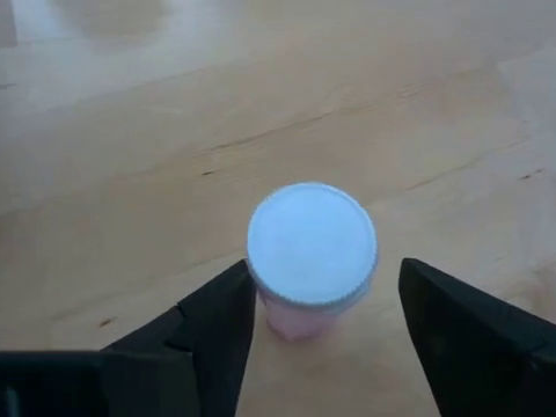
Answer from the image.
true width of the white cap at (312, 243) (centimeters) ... 2.5
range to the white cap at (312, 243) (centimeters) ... 7.4
